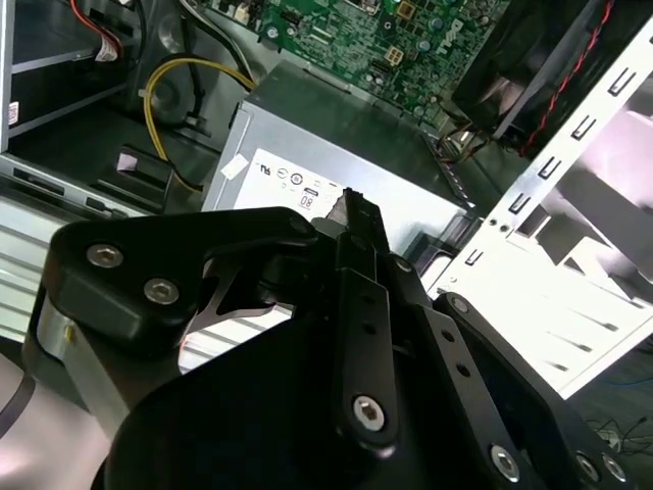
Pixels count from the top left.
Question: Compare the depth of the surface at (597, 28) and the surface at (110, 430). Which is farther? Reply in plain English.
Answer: Farther: the surface at (597, 28)

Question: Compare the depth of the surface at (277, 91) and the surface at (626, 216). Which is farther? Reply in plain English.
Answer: Farther: the surface at (626, 216)

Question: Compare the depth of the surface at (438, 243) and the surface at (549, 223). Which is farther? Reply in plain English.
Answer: Farther: the surface at (549, 223)

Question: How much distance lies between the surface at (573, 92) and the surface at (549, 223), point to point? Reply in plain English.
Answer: ~244mm

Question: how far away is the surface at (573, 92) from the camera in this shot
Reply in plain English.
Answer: Roughly 181mm.

